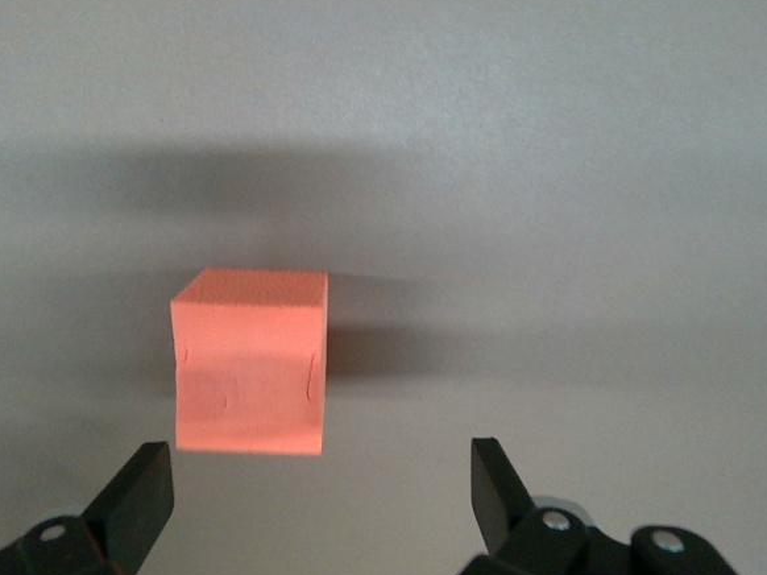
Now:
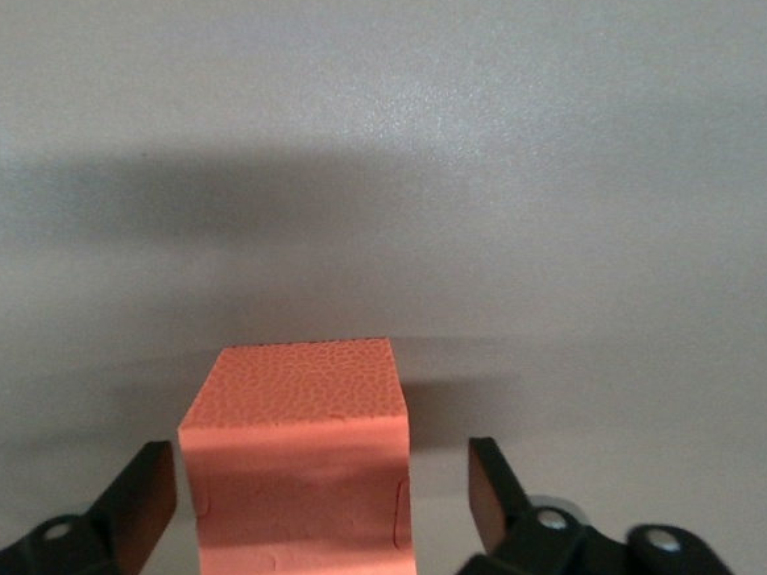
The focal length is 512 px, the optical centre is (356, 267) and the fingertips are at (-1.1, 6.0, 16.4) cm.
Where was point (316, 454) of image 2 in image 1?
[260, 328]
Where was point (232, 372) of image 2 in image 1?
[211, 279]
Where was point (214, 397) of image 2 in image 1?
[196, 290]
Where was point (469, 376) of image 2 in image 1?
[415, 326]
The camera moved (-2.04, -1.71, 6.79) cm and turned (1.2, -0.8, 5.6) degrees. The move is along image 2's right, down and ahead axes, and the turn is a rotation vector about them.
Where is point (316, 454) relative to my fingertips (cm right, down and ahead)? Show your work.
Match in image 1: (260, 328)
Lens distortion: small
Corrected for the turn = (260, 328) rotated by (-1.2, 0.8, -5.6) degrees = (274, 347)
Shift in y = 347 - 454 = -107 px
Pixels from centre = 347 - 267 = 80 px
Depth = (focal length * move down - pixels from centre * move ahead) / shift = (512 * (-1.71) - 80 * 6.79) / (-107) = (-875.52 - 543.2) / (-107) = -1418.72 / (-107) = 13.3 cm
Right of the camera = (x - centre x) * depth / focal length = (316 - 356) * 13.3 / 512 = -1.0 cm
Down from the camera = (y - centre y) * depth / focal length = (454 - 267) * 13.3 / 512 = 4.9 cm
Offset = (right, down, depth) - fingertips = (-1.0, 4.9, 13.3) - (-1.1, 6.0, 16.4) = (0.1, -1.1, -3.1) cm
Between the fingers? maybe
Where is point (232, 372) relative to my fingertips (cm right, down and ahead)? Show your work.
Match in image 1: (211, 279)
Lens distortion: small
Corrected for the turn = (211, 279) rotated by (-1.2, 0.8, -5.6) degrees = (221, 303)
Shift in y = 303 - 372 = -69 px
Pixels from centre = 303 - 267 = 36 px
Depth = (focal length * move down - pixels from centre * move ahead) / shift = (512 * (-1.71) - 36 * 6.79) / (-69) = (-875.52 - 244.44) / (-69) = -1119.96 / (-69) = 16.2 cm
Right of the camera = (x - centre x) * depth / focal length = (232 - 356) * 16.2 / 512 = -3.9 cm
Down from the camera = (y - centre y) * depth / focal length = (372 - 267) * 16.2 / 512 = 3.3 cm
Offset = (right, down, depth) - fingertips = (-3.9, 3.3, 16.2) - (-1.1, 6.0, 16.4) = (-2.8, -2.7, -0.2) cm
Between the fingers? no
